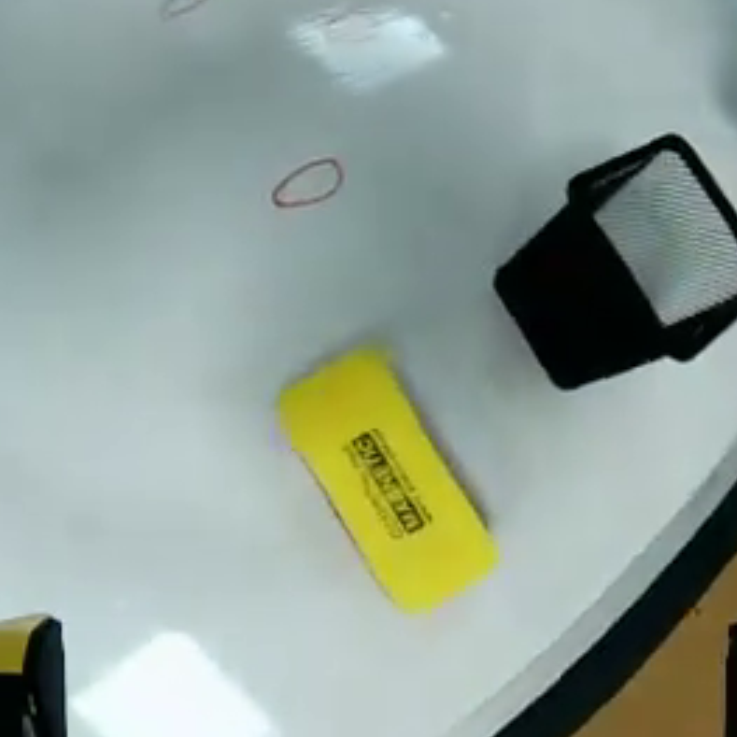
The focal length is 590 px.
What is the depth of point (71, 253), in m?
0.257
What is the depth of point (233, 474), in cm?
25.3
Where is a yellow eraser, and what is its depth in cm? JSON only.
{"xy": [354, 424], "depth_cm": 24.3}
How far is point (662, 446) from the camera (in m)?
0.296
